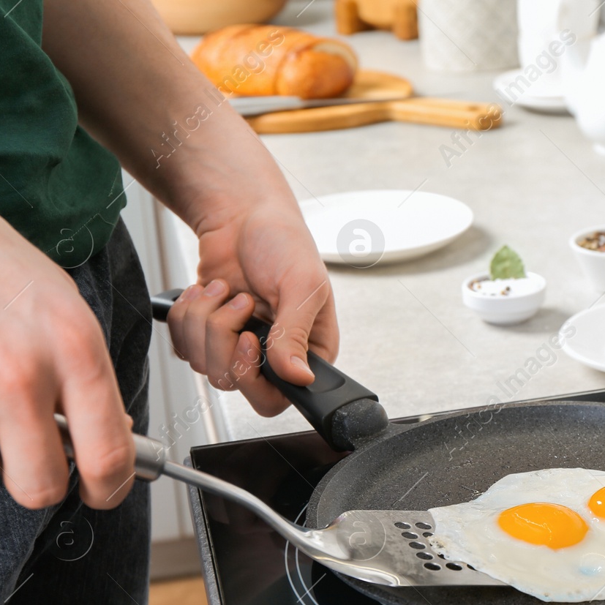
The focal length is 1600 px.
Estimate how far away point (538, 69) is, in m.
1.758
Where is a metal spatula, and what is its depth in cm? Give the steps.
Position in the image: (330, 544)
Edges: (56, 418), (505, 587)
Apparent size = √((505 - 56)² + (587 - 418)²) = 480 px
True size ≈ 23.0 cm
Distance = focal length × true size / apparent size = 1600 × 23.0 / 480 = 76.7 cm
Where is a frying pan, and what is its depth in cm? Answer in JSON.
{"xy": [513, 450], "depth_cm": 87.9}
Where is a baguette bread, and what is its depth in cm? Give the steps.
Position in the image: (275, 62)
Edges: (191, 54), (355, 69)
Apparent size = √((355 - 191)² + (69 - 54)²) = 165 px
True size ≈ 18.0 cm
Distance = focal length × true size / apparent size = 1600 × 18.0 / 165 = 174.5 cm
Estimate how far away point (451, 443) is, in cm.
88.0
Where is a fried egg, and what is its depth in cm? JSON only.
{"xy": [585, 535], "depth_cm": 78.4}
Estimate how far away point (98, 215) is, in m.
0.875
